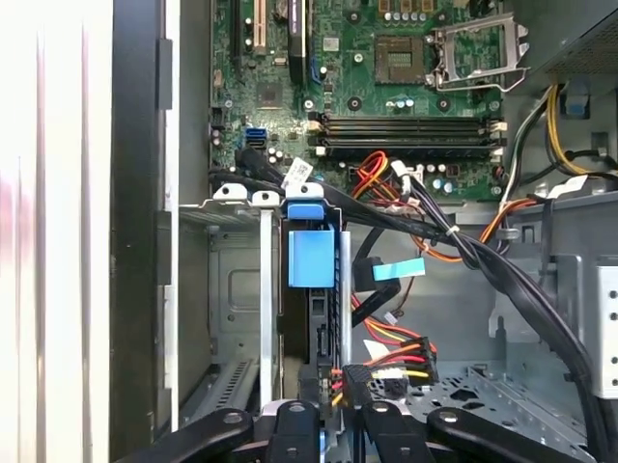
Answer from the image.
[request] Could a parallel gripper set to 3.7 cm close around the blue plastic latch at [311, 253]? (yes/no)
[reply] yes
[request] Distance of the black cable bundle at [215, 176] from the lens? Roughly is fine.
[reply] 28 cm
